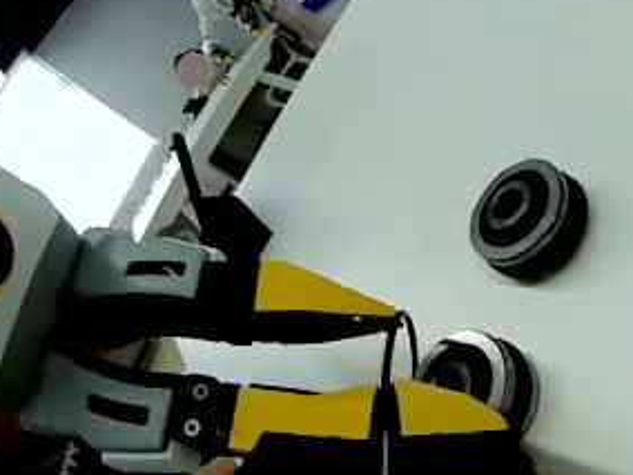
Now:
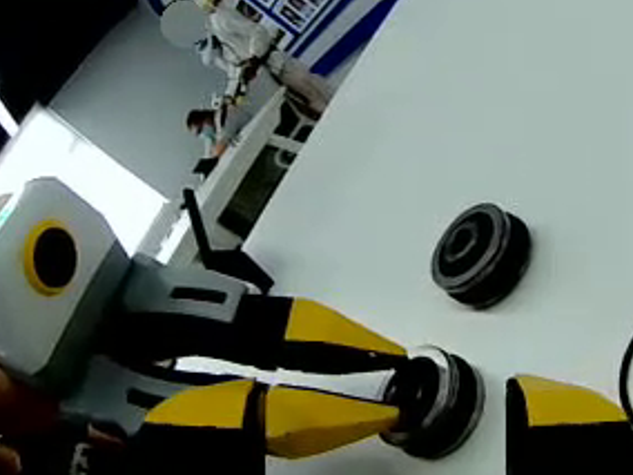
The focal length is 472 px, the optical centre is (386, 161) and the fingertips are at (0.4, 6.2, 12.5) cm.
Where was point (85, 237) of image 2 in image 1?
[22, 223]
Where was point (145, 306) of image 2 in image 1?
[99, 290]
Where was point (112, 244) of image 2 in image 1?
[57, 224]
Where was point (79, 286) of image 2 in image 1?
[21, 280]
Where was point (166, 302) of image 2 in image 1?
[119, 282]
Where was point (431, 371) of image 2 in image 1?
[481, 365]
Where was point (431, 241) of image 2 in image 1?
[467, 202]
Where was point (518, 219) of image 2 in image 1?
[573, 179]
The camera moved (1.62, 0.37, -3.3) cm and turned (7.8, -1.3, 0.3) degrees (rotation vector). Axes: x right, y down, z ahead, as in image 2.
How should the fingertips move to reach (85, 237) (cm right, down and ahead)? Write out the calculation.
Same point in image 1: (22, 223)
Lens distortion: too large to triangulate
Depth ~ 14.6 cm
Right of the camera ~ -11.0 cm
Down from the camera ~ 2.8 cm
From the fingertips = (right, down, depth) - fingertips = (-11.0, 2.8, 14.6) - (0.4, 6.2, 12.5) = (-11.4, -3.4, 2.1) cm
Between the fingers? no
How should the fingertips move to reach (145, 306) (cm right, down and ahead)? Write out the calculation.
Same point in image 1: (99, 290)
Lens distortion: too large to triangulate
Depth ~ 17.3 cm
Right of the camera ~ -10.1 cm
Down from the camera ~ 6.1 cm
From the fingertips = (right, down, depth) - fingertips = (-10.1, 6.1, 17.3) - (0.4, 6.2, 12.5) = (-10.5, -0.1, 4.8) cm
Between the fingers? no
